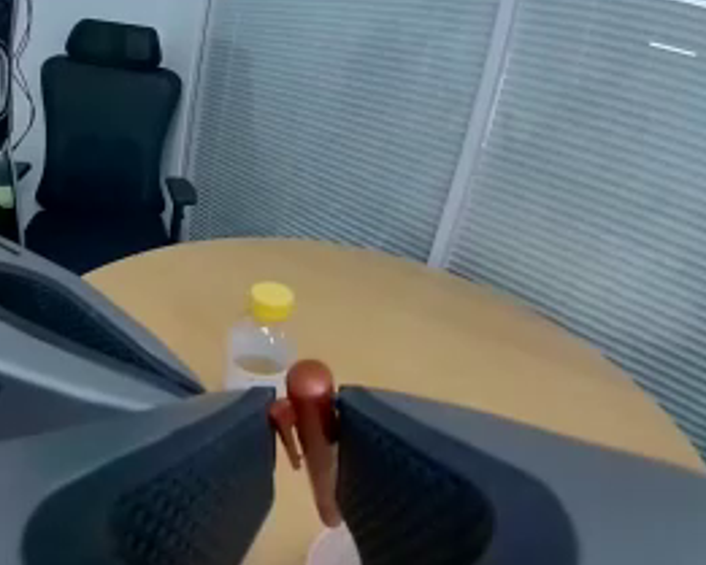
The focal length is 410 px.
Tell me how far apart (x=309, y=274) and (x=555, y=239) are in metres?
0.51

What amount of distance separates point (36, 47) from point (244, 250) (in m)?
1.10

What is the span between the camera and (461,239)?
0.95 metres

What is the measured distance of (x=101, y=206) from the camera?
51.45 inches

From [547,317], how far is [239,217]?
99.9cm

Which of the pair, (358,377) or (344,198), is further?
(344,198)

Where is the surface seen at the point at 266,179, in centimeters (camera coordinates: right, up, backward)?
(-27.3, 32.0, -124.2)

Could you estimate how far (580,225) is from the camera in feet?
2.59

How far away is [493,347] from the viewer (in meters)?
0.74

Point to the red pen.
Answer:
(307, 450)

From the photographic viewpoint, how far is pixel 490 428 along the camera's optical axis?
0.08 metres

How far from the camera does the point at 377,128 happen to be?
97.0 centimetres

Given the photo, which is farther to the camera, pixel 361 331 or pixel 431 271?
pixel 431 271

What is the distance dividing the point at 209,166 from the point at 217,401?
145.3 centimetres

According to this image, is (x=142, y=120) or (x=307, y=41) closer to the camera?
(x=307, y=41)

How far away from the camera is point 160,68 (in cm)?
122.9

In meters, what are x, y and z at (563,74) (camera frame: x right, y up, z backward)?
(0.432, 0.388, -0.702)

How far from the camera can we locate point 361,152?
102.1 centimetres
